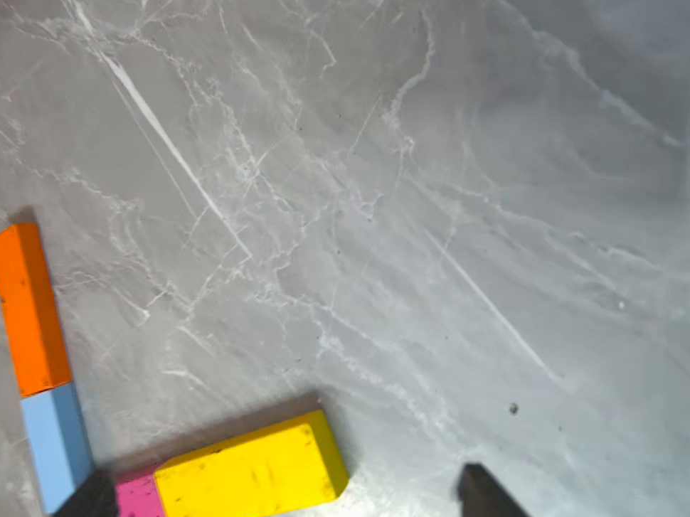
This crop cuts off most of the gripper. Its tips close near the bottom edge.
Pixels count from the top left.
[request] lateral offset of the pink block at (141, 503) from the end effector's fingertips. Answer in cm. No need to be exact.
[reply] Left 7 centimeters
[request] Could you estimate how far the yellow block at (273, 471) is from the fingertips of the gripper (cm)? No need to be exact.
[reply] 11 centimeters
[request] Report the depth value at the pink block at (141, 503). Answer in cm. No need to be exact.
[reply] 23 centimeters
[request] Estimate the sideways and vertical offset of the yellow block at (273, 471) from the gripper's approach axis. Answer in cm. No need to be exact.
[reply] Left 1 centimeter / down 9 centimeters
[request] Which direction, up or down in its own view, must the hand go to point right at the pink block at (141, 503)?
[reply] Down
